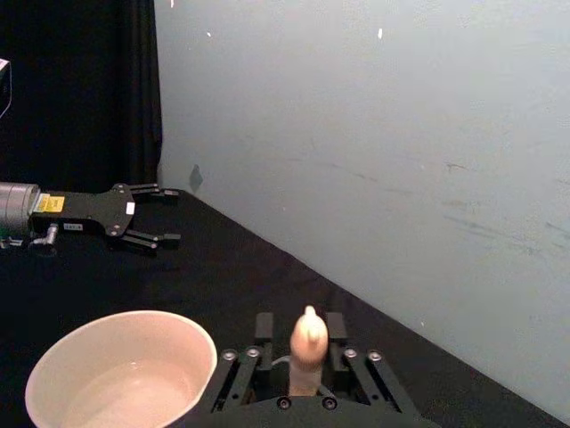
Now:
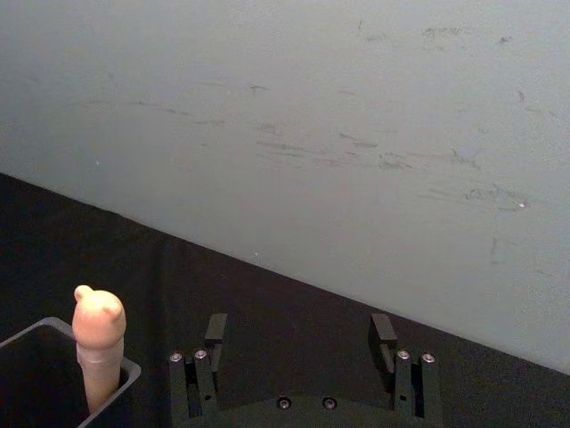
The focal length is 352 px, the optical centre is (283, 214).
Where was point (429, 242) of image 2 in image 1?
out of view
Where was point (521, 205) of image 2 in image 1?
out of view
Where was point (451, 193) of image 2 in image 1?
out of view
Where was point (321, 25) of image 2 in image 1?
[540, 114]
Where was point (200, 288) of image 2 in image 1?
[367, 345]
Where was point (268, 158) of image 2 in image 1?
[454, 233]
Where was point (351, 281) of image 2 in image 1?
[536, 382]
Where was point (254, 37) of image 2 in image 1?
[459, 121]
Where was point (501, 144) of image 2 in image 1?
out of view
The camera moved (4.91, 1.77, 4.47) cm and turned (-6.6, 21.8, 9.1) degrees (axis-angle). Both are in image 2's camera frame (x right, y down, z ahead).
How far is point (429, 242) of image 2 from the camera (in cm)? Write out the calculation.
In image 1: out of view, so can't triangulate
Depth by eye ~ 35.7 cm
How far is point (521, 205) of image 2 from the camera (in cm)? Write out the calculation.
In image 1: out of view, so can't triangulate
Depth by eye ~ 30.9 cm
